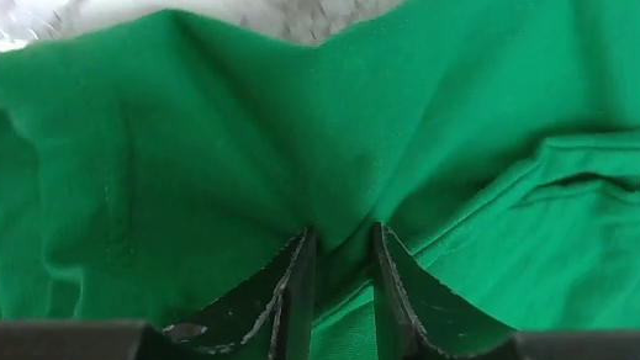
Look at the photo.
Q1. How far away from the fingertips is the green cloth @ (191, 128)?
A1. 0.06 m

